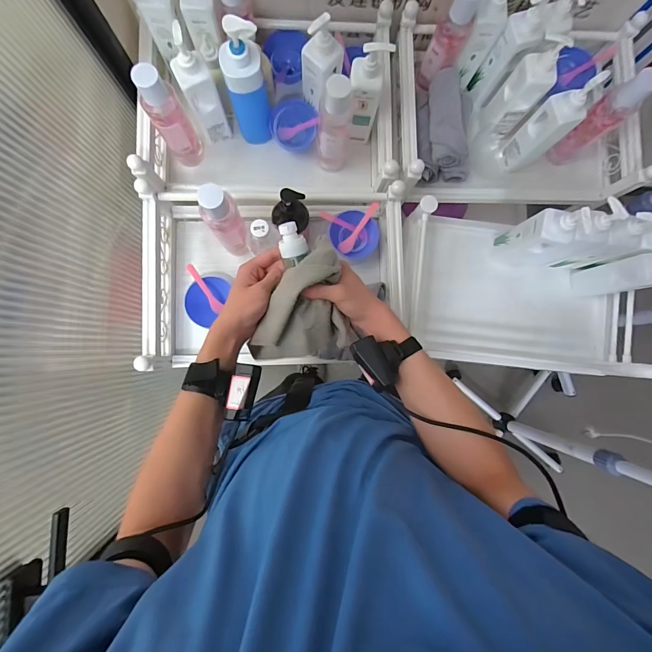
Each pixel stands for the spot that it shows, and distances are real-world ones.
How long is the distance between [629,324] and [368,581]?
0.76 m

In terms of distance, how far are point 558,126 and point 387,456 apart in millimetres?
670

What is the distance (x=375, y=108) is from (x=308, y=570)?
0.73 m

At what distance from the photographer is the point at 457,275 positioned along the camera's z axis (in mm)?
767

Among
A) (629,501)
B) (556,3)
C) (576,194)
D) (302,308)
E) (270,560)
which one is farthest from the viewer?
(629,501)

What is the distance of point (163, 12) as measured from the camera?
58.8cm

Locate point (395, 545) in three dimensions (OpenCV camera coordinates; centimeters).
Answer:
(4.9, 15.5, 24.6)

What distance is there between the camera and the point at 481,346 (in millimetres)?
746

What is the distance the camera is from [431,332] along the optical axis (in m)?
0.75

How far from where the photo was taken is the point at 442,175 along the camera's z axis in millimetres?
746

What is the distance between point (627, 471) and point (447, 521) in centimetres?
80.8

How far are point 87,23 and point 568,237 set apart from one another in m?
0.87

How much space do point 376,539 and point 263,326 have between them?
0.976 ft

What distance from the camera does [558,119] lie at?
621 mm

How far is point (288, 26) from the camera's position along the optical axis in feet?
2.36

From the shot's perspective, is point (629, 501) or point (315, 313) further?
point (629, 501)

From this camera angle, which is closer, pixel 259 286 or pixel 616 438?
pixel 259 286

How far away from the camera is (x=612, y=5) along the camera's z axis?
0.66m

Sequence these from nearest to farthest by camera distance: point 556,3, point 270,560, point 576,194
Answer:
point 270,560, point 556,3, point 576,194

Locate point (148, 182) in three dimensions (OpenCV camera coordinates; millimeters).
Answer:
(-324, -261, 636)

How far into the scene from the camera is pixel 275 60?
0.73 meters

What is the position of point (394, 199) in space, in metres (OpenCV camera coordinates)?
(0.132, -0.244, 0.669)

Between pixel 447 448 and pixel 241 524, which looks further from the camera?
pixel 447 448
